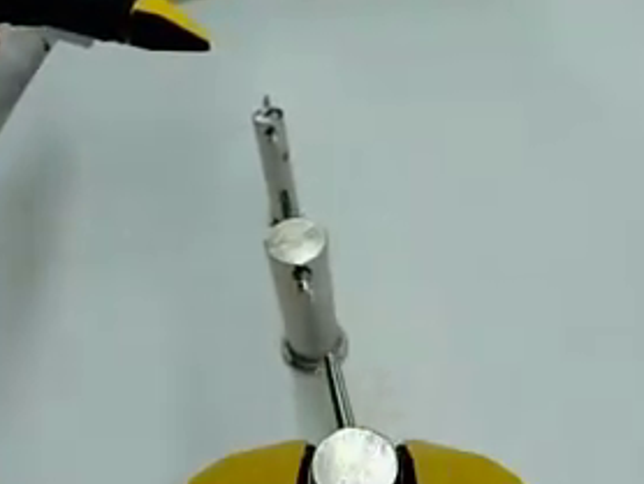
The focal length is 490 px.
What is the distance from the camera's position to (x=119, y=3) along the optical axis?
0.714 ft

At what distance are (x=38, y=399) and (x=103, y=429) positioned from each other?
40mm

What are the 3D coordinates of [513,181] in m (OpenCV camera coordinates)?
(0.107, -0.033, 0.258)

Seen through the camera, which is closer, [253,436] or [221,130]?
[253,436]

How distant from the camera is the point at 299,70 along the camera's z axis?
1.201 feet

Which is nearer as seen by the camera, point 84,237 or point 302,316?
point 302,316

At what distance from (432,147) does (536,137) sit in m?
0.07

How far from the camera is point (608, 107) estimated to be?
0.31 m

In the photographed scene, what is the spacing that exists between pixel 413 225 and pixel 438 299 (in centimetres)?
4.7

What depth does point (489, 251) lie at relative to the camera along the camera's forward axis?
0.740ft

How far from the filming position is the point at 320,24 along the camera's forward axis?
1.408 ft

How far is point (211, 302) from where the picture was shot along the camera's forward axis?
0.720 ft

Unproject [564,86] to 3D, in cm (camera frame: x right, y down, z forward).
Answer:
(18.4, -11.7, 32.7)

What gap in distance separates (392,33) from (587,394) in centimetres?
34.5

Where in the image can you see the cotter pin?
[339,399]

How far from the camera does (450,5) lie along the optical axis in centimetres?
45.0

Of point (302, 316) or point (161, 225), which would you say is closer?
point (302, 316)

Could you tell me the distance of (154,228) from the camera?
10.12 inches
